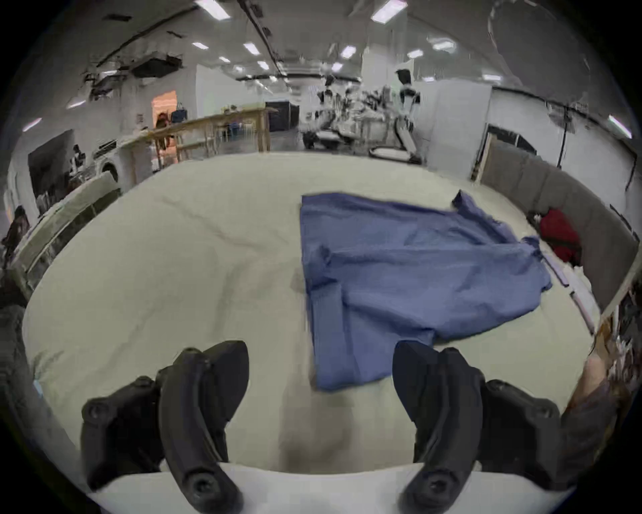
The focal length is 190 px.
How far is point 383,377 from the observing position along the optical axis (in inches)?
5.17

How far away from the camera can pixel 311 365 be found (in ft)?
0.460

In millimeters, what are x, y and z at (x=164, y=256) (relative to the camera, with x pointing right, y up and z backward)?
(-243, 2, -228)

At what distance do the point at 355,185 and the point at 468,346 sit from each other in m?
0.451

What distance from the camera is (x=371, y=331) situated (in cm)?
16.4

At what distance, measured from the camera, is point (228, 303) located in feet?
0.594

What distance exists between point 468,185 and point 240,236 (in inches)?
42.69

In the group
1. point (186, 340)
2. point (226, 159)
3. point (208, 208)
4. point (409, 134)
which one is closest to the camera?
point (186, 340)

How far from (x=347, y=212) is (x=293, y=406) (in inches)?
11.90

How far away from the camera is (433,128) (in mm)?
2304

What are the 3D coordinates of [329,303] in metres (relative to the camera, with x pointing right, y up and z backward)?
(0.008, -0.045, -0.184)

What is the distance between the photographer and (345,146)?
12.643 feet

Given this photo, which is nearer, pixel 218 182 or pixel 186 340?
pixel 186 340

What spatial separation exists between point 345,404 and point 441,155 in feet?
11.172

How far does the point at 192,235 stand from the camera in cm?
27.0

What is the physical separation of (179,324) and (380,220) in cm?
33.2

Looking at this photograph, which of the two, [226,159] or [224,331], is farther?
[226,159]

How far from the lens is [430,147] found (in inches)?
99.40

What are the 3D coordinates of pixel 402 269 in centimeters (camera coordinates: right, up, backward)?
(10.1, -1.5, -22.3)

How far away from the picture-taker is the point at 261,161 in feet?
2.252

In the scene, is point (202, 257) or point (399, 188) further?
point (399, 188)

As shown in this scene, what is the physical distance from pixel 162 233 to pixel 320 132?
3572 millimetres

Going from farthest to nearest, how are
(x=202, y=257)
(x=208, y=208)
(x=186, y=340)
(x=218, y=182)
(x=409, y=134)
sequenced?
(x=409, y=134) > (x=218, y=182) > (x=208, y=208) > (x=202, y=257) > (x=186, y=340)
